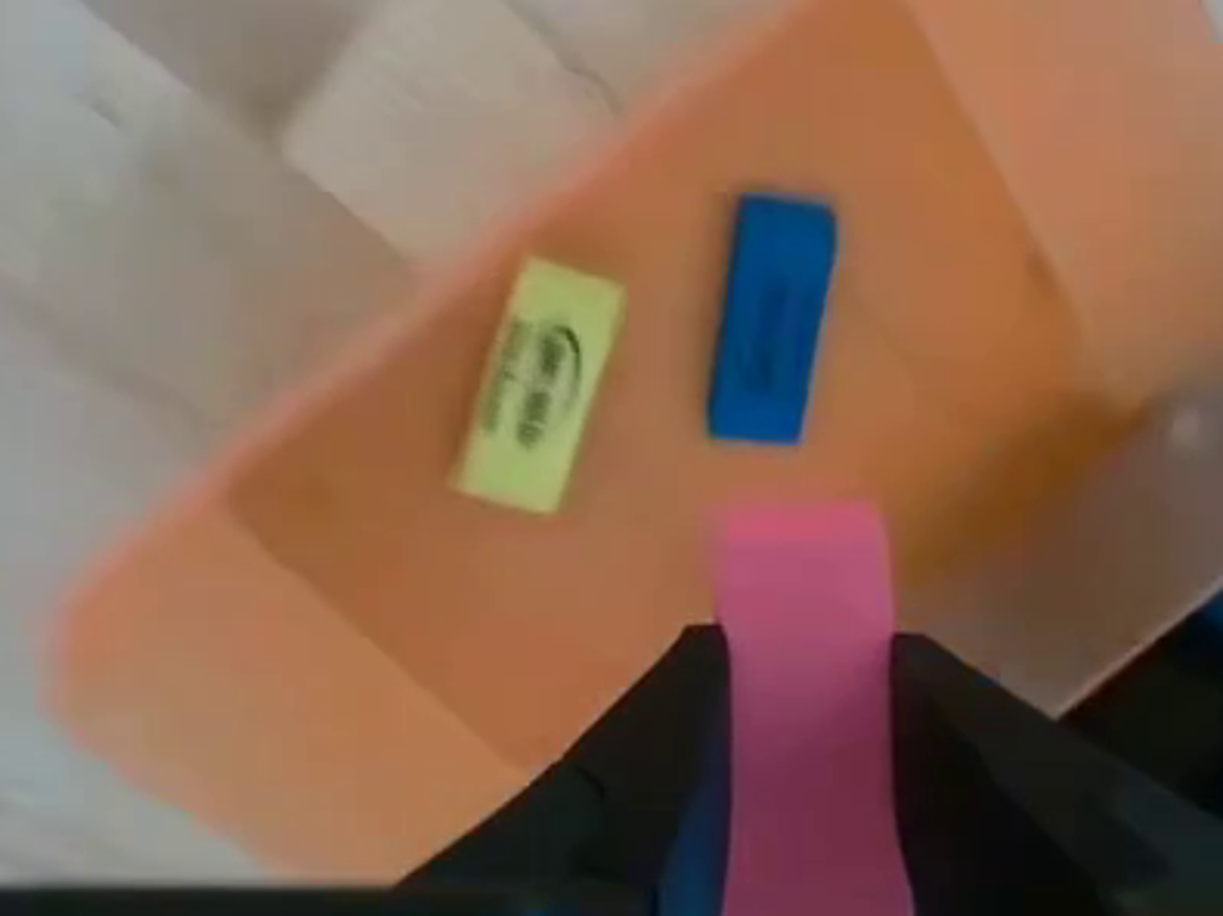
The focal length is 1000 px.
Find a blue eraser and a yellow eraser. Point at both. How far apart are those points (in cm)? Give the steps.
Blue eraser: pixel (775, 314), depth ≈ 21.7 cm
Yellow eraser: pixel (540, 385), depth ≈ 20.9 cm
Difference across the image ≈ 5.2 cm
Depth difference = 21.7 - 20.9 = 0.8 cm
Distance = sqrt(difference across the image^2 + depth difference^2) = sqrt(5.2^2 + 0.8^2) = 5.3 cm
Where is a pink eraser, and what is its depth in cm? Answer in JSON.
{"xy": [803, 688], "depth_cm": 10.3}
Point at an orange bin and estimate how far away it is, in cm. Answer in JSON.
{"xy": [1038, 286], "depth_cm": 23.3}
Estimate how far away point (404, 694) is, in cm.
23.3
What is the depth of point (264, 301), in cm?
19.6
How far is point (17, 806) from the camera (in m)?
0.225
